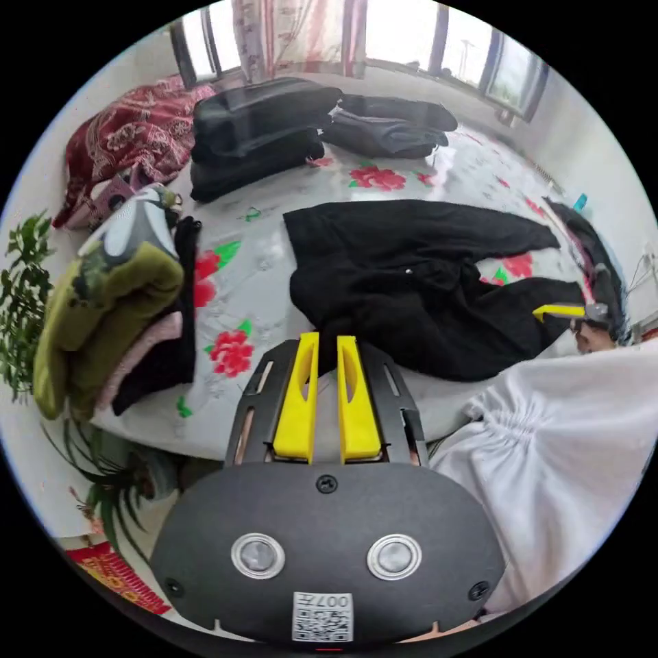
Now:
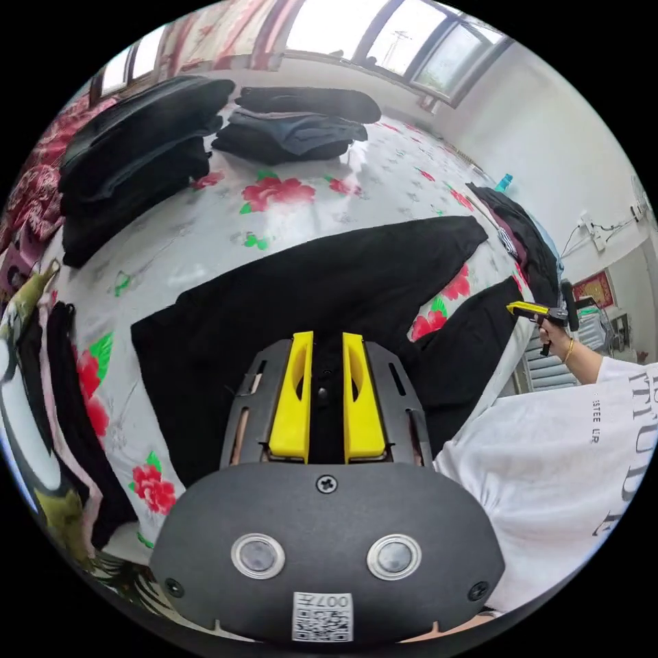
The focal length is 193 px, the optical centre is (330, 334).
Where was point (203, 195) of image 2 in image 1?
[319, 171]
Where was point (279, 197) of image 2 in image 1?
[379, 180]
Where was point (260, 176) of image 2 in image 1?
[363, 164]
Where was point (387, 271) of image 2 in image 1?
[459, 239]
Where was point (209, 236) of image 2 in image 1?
[326, 196]
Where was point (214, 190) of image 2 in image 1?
[327, 170]
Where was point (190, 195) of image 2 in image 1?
[307, 170]
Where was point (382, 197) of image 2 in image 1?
[460, 191]
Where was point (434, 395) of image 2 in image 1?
[491, 340]
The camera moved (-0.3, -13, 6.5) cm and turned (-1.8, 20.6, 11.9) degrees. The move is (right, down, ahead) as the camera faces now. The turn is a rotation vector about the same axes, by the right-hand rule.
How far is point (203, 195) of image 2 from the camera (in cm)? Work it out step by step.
Match in image 1: (319, 171)
Lens distortion: too large to triangulate
Depth ≈ 25.7 cm
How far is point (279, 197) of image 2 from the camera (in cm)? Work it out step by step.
Match in image 1: (379, 180)
Lens distortion: too large to triangulate
Depth ≈ 29.3 cm
